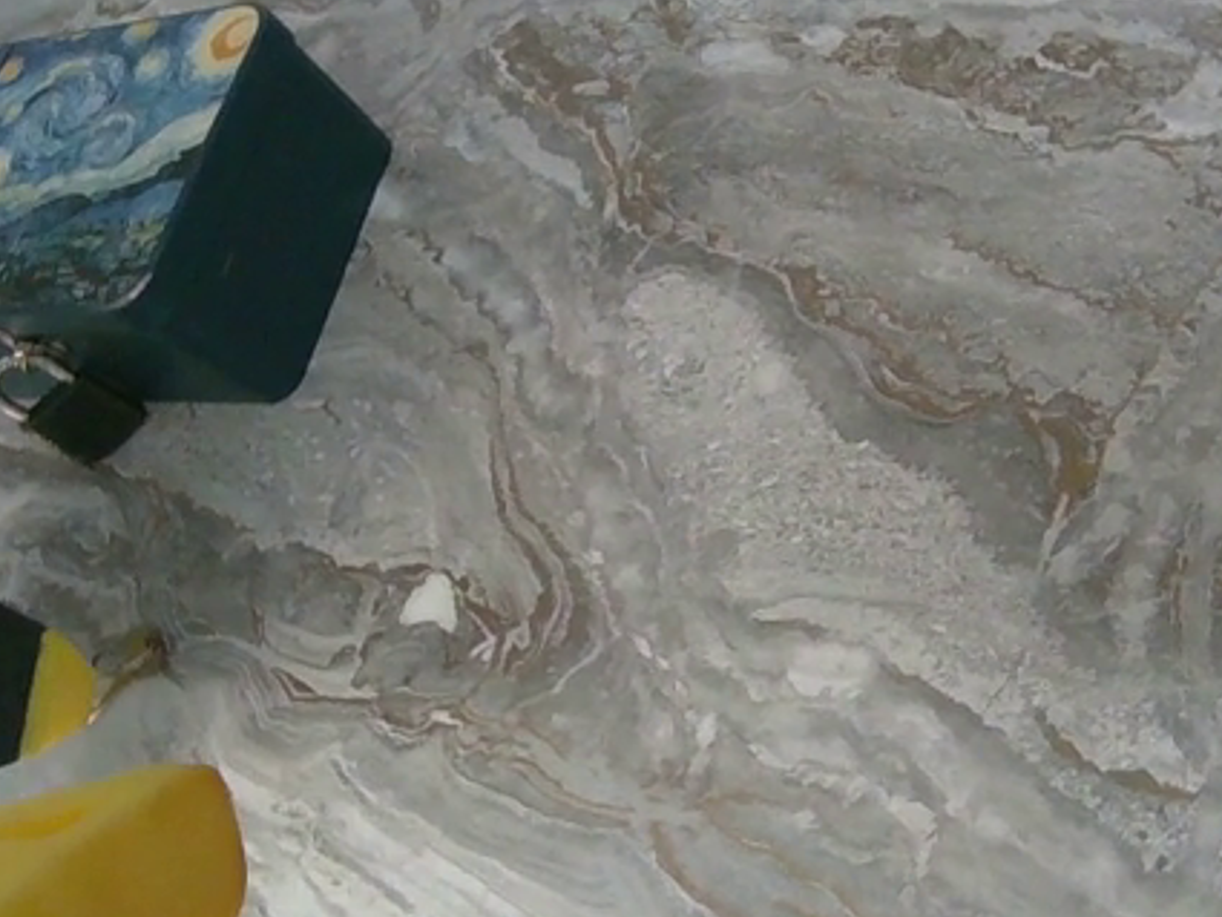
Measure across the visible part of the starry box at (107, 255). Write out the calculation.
Actual size ≈ 17.8 cm
Edges: (8, 410), (264, 11)
Size in the image = sqrt((264 - 8)^2 + (410 - 11)^2) = 474 px
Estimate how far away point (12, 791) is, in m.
0.375
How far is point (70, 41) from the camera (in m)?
0.436
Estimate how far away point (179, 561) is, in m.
0.396
